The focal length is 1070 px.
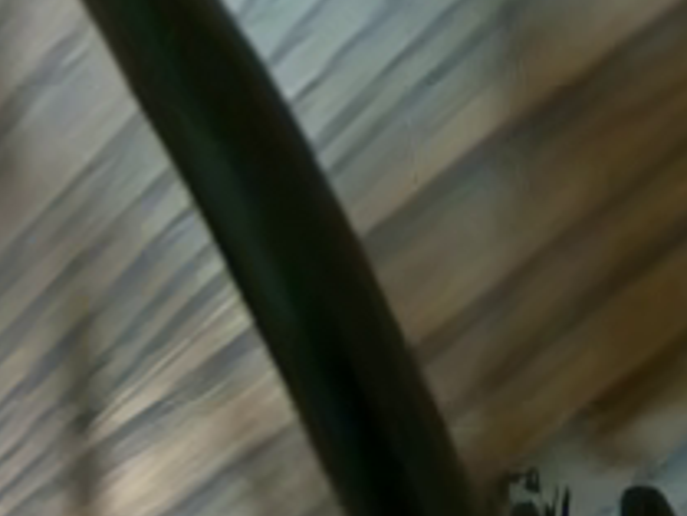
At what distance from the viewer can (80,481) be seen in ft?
0.427

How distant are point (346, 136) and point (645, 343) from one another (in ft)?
0.121

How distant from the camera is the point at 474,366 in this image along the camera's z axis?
113 millimetres

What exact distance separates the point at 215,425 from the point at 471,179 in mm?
40

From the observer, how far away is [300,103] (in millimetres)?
110

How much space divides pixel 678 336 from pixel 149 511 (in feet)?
0.202

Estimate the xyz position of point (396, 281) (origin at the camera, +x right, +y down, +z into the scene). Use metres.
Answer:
(0.006, 0.002, 0.112)

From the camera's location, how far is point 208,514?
0.416ft

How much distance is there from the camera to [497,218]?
10.7cm

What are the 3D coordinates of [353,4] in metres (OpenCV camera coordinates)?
(0.001, -0.025, 0.106)

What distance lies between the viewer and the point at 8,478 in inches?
5.22

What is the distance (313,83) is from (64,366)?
0.139 feet

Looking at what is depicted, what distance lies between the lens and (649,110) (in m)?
0.100

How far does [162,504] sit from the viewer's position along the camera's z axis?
0.420 feet

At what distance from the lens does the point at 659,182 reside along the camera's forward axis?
10.1cm

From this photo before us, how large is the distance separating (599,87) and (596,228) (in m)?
0.014

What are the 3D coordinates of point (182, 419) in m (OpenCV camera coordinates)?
(-0.016, 0.017, 0.124)

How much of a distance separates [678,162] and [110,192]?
0.059 m
